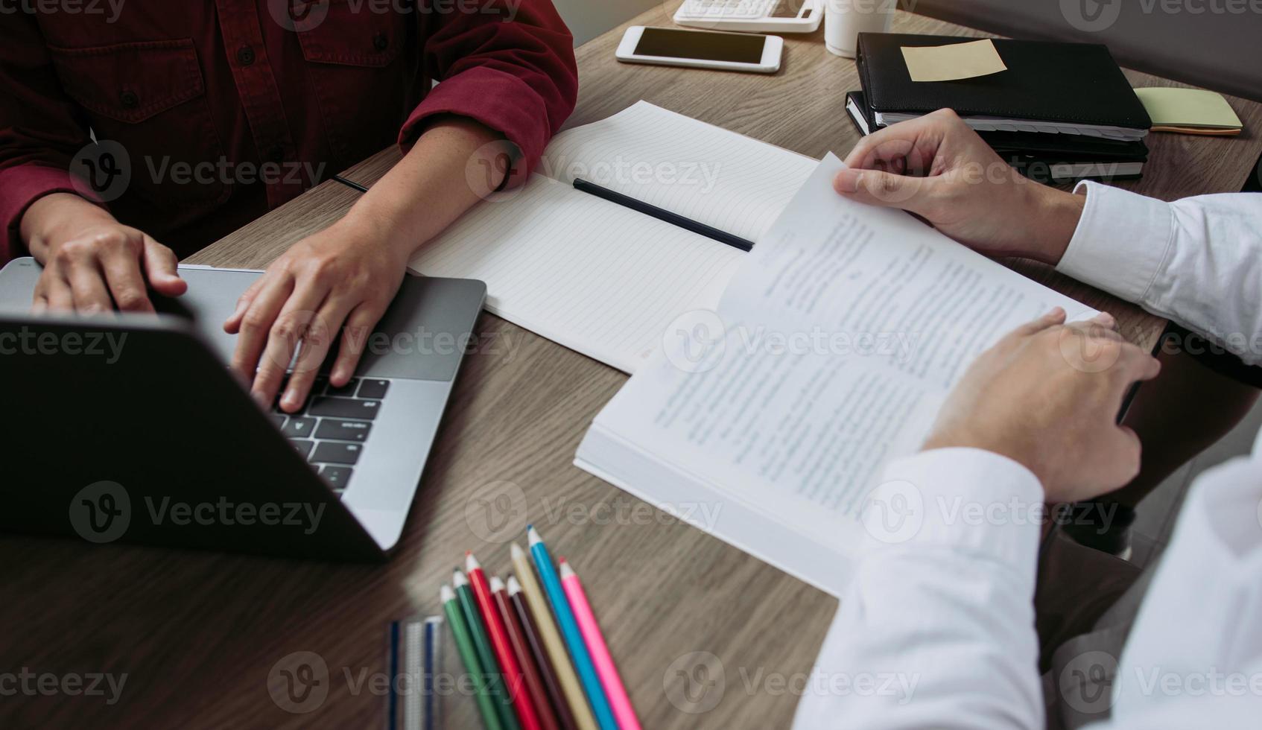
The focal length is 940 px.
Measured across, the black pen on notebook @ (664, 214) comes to 0.7 cm.
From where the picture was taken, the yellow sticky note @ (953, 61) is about 73.3 cm away.
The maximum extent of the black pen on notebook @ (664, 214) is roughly 12.8 cm.
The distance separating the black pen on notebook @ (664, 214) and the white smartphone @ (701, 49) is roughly 27.0 cm.
